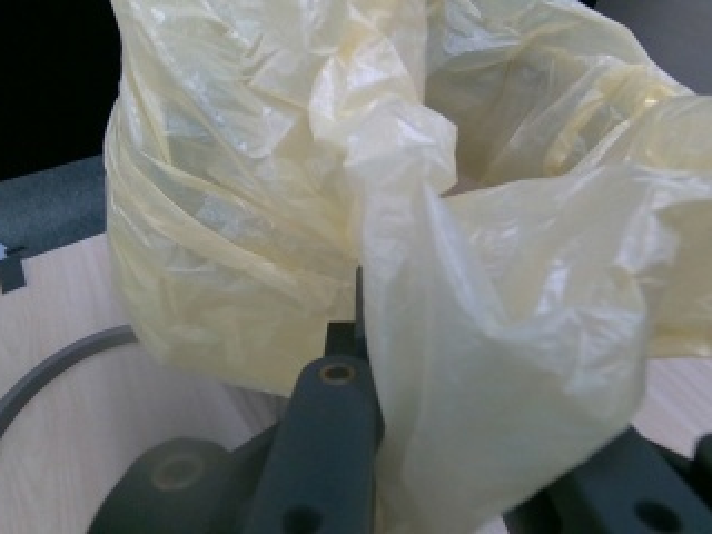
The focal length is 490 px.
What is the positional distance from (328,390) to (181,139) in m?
0.110

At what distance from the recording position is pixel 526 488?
0.206ft

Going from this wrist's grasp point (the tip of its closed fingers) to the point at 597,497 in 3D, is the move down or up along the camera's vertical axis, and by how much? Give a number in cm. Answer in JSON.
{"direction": "down", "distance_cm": 1.9}

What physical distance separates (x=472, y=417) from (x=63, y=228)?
1567 millimetres

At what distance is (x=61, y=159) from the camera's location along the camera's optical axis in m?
1.292

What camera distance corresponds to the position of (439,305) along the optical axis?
67 millimetres

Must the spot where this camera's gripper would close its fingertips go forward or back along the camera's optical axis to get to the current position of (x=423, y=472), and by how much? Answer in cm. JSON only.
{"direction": "back", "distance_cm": 4.2}

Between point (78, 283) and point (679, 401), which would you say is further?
point (78, 283)

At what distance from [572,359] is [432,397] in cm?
1.9

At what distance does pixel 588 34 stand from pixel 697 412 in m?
0.332

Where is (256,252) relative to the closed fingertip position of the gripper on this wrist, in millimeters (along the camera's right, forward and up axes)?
(-39, 22, 10)

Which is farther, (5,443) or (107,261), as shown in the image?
(107,261)

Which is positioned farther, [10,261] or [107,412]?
[10,261]

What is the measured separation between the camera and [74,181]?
4.943 feet

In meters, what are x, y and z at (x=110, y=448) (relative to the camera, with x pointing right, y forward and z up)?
(-0.183, 0.365, -0.136)

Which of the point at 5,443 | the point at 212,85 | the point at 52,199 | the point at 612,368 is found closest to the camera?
the point at 612,368

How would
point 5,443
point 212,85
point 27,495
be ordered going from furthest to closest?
1. point 5,443
2. point 27,495
3. point 212,85

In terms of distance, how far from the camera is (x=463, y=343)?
65 millimetres

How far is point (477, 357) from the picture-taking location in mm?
64

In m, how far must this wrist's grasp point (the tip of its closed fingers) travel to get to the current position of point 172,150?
0.091

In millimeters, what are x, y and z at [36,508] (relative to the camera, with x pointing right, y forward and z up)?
(-221, 339, -167)

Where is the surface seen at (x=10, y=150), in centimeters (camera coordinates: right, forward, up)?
(-85.4, 121.0, 28.9)

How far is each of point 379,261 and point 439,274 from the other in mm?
11

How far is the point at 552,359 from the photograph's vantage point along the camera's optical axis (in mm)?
61

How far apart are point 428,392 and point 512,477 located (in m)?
0.015

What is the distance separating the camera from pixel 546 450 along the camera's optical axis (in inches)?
2.39

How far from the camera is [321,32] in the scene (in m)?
0.151
